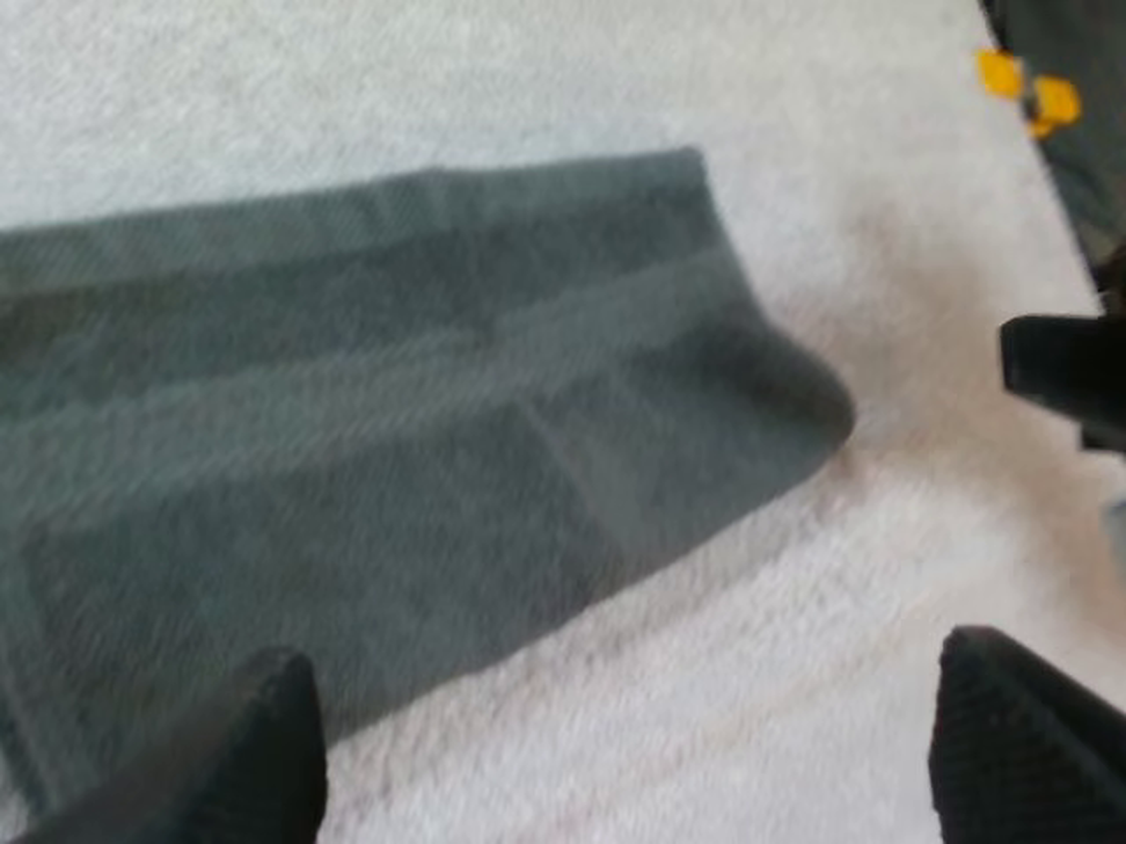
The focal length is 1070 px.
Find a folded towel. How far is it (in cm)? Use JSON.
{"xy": [405, 405], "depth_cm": 29.9}
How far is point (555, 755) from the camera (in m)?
0.302
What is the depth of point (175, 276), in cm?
26.6
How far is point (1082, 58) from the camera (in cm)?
101.8
